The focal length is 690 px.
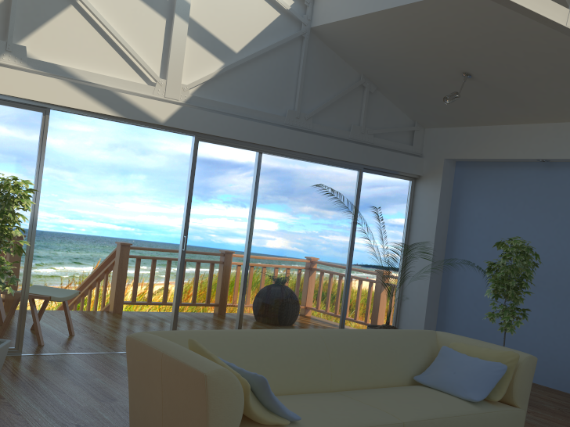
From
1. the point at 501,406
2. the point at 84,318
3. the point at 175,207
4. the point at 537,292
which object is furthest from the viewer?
the point at 175,207

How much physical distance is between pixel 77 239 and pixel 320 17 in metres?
7.20

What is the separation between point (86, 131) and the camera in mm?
12323

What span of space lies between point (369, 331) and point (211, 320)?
7.75ft

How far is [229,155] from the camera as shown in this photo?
654cm

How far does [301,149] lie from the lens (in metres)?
6.93

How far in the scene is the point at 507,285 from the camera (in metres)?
5.80

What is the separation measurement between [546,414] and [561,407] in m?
0.43

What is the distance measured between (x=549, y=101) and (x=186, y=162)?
7.84 metres

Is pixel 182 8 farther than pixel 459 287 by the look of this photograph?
No

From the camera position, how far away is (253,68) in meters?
6.67

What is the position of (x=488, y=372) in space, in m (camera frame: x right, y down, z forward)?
(1.25, 0.98, 4.21)

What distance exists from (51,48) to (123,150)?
23.3ft

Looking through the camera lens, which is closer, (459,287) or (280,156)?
(280,156)

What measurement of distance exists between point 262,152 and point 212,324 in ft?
5.65

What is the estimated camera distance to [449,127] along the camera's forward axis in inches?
303

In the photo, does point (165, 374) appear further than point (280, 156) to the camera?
No

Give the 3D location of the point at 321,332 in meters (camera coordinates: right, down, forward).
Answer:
(0.23, 0.74, 4.30)

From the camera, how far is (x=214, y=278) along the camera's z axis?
6532 millimetres

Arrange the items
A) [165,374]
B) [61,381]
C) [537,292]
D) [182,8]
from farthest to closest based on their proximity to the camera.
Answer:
1. [537,292]
2. [182,8]
3. [61,381]
4. [165,374]

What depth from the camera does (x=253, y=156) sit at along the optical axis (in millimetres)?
6698

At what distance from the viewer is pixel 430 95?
721cm

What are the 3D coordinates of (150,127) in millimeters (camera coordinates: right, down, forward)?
(-1155, -745, 6041)
